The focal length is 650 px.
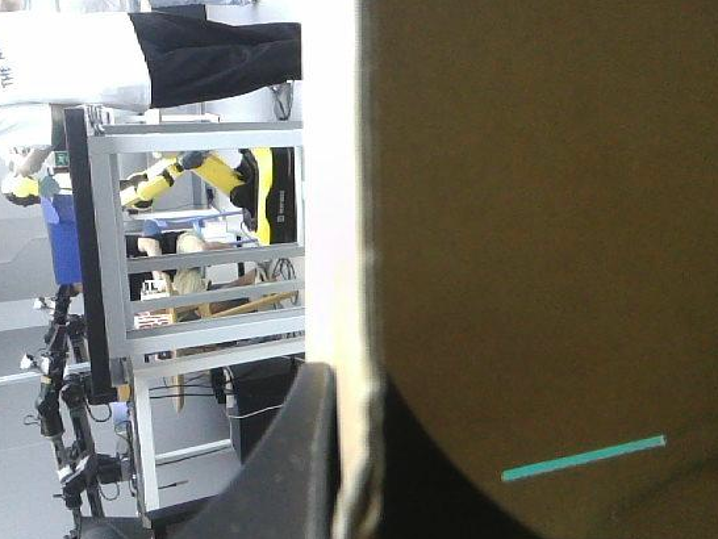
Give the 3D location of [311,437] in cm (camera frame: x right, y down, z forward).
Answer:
(-0.7, 2.3, 9.0)

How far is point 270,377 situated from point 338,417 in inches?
82.18

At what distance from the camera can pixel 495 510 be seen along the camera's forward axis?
0.241 feet

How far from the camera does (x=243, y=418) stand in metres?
2.091

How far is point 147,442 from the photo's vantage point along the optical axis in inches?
69.13

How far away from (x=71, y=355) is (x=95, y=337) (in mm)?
514

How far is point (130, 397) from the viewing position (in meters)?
1.715

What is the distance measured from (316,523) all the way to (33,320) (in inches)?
194.73

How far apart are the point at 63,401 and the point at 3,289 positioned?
9.906 ft

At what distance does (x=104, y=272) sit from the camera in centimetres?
152.9

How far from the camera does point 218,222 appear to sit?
12.282 ft

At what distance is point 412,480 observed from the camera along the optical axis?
0.079 meters

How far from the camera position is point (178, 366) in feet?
5.736

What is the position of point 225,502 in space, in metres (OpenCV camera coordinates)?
(-0.015, 0.027, 0.075)

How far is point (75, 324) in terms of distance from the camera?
6.462 ft

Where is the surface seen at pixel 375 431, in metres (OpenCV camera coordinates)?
(0.002, 0.022, 0.091)
